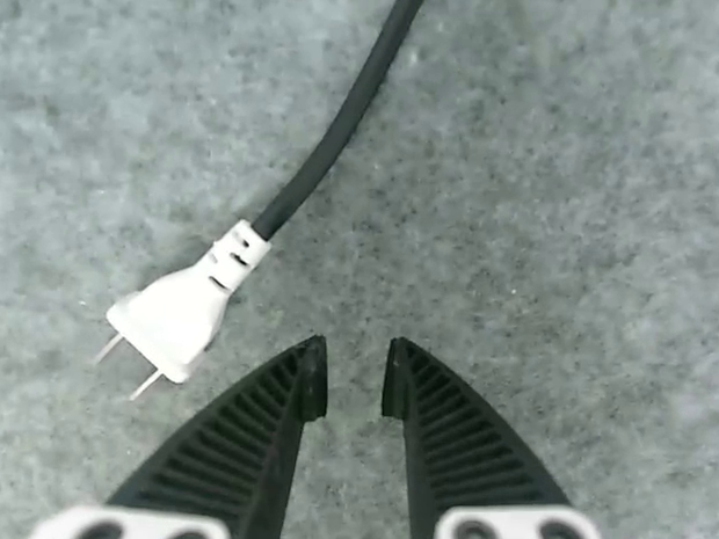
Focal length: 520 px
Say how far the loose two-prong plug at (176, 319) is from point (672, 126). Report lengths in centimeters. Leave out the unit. 12.7
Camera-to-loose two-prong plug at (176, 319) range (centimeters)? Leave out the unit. 12.2
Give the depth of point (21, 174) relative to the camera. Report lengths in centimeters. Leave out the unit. 13.2
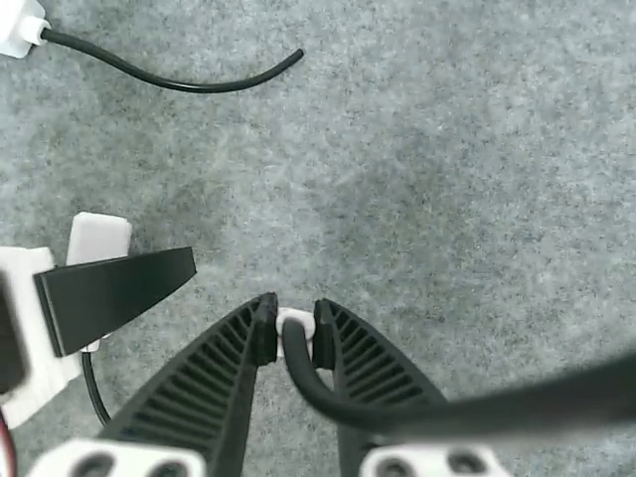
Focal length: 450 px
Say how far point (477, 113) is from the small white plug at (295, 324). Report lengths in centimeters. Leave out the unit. 14.9
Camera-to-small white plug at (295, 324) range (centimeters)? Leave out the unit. 12.4
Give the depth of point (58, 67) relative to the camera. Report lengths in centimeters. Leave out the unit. 21.6
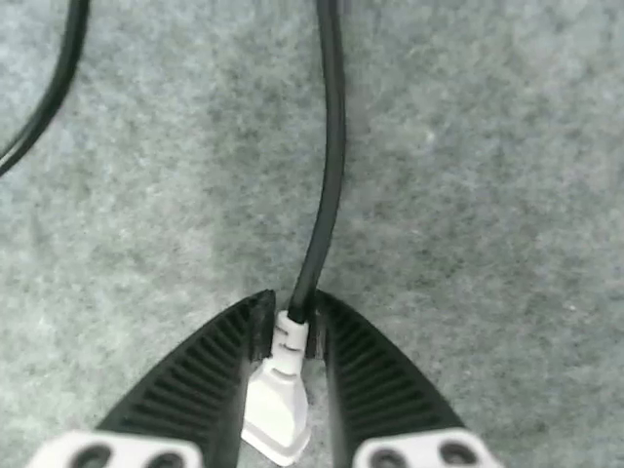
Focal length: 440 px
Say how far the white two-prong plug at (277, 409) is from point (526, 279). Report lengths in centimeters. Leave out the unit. 7.6
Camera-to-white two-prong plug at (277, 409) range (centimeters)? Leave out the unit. 12.0
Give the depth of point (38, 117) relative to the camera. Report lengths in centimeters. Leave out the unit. 12.3
